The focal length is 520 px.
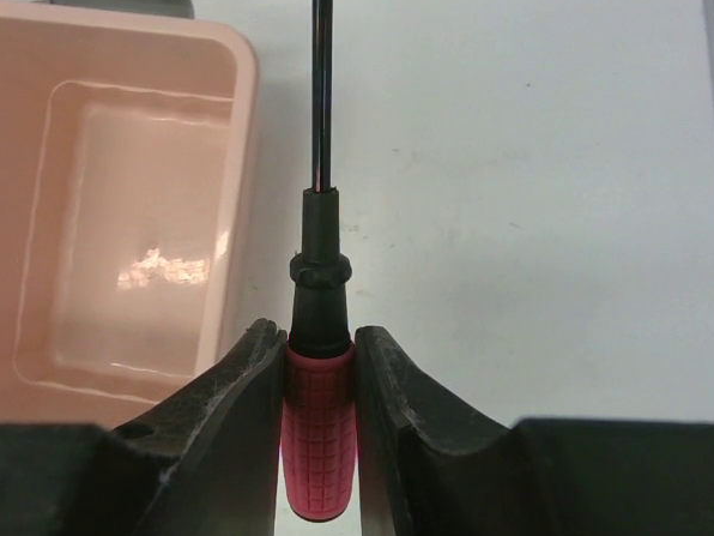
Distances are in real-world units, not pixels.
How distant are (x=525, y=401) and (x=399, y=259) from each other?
0.16 meters

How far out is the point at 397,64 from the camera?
17.90 inches

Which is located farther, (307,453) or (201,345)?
(201,345)

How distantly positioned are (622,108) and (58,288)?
1.703ft

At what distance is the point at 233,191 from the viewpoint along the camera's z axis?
0.32 m

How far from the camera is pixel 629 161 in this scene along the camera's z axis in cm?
45.4

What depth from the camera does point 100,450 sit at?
0.03 m

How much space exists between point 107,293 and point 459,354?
31.8 centimetres

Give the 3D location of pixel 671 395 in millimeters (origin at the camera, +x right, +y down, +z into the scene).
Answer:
(269, 109, 457)

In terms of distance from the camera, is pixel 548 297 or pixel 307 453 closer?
pixel 307 453

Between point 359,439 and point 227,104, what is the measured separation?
14.74 inches

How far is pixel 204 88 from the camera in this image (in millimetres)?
402

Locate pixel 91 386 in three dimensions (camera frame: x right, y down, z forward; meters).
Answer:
(-0.232, 0.104, 0.442)

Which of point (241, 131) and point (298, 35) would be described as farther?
point (298, 35)

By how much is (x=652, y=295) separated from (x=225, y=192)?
0.37 m

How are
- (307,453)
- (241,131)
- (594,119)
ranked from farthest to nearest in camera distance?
(594,119) > (241,131) > (307,453)

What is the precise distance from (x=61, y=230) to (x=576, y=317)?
1.501 feet

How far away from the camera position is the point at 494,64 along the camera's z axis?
0.45 metres

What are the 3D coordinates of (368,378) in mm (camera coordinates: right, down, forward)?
(2, 22, 105)

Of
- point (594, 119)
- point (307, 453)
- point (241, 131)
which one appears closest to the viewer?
point (307, 453)

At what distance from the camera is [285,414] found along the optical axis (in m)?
0.14

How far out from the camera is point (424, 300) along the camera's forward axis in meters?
0.46

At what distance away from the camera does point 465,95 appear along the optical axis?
454 millimetres
